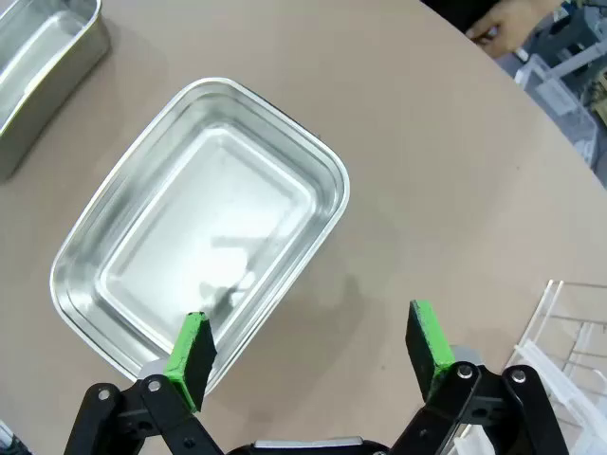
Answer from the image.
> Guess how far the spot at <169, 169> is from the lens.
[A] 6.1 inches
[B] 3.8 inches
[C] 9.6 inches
C
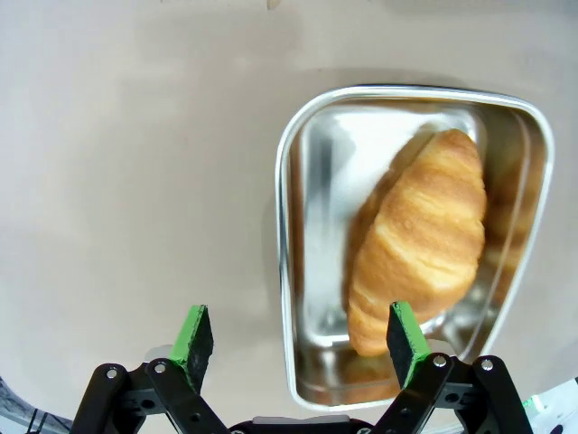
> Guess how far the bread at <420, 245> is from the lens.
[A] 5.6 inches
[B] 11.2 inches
A
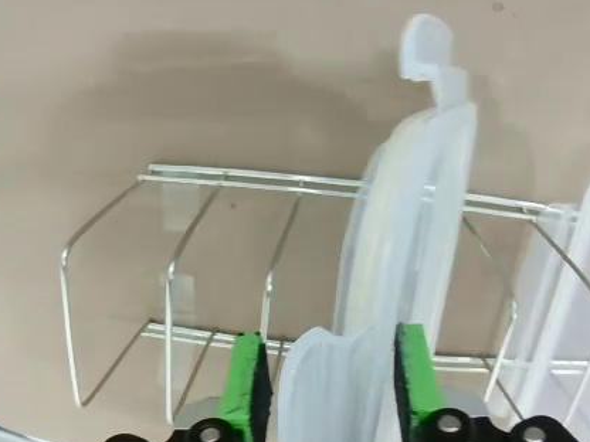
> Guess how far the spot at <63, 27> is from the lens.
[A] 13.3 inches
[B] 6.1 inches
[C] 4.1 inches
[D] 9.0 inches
D
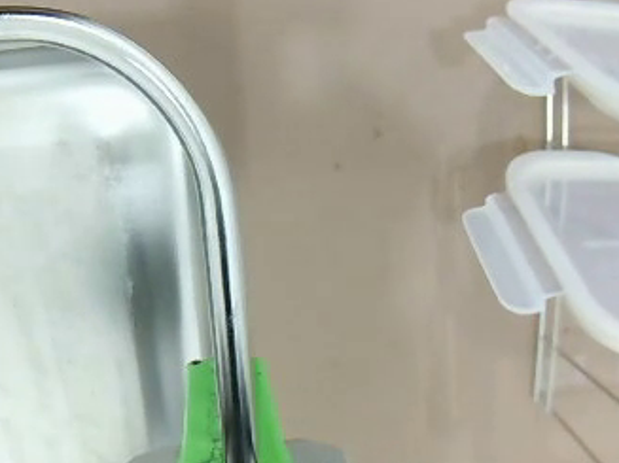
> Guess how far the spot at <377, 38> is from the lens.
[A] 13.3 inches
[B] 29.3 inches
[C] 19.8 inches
A
